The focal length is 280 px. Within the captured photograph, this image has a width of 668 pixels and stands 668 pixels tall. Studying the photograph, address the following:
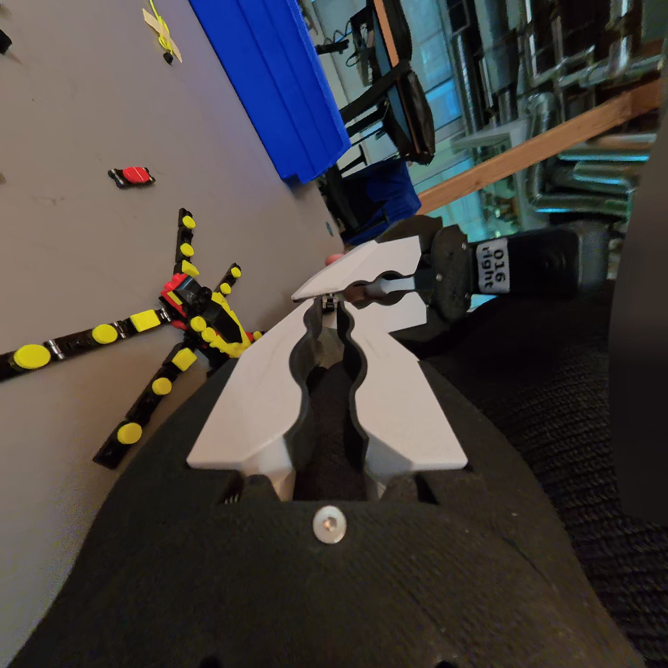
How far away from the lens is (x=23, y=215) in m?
0.110

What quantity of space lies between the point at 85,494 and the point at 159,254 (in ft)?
0.405

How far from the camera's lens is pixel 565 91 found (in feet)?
9.703

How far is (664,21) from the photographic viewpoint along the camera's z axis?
5.358 ft

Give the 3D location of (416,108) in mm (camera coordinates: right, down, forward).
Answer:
(395, -1074, 1334)

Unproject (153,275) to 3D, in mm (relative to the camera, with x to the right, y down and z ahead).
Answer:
(-100, -32, 156)

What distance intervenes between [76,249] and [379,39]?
5.915 ft

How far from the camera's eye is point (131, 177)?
15.6 centimetres

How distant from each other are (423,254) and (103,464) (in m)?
0.210

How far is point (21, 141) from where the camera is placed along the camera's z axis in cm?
11.8

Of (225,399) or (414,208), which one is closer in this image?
(225,399)

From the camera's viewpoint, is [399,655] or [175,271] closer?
[399,655]

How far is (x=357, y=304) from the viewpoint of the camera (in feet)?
0.584

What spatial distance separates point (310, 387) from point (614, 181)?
3268 mm

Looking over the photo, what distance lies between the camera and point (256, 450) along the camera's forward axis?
2.61 inches

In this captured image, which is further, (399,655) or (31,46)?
(31,46)

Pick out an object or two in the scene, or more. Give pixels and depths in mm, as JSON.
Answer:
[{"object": "smooth grey tabletop", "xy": [108, 126], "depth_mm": 162}, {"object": "ridged blue plastic bin", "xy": [275, 83], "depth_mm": 347}, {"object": "lego model", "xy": [202, 318], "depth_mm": 152}]

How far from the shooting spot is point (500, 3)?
3.536m
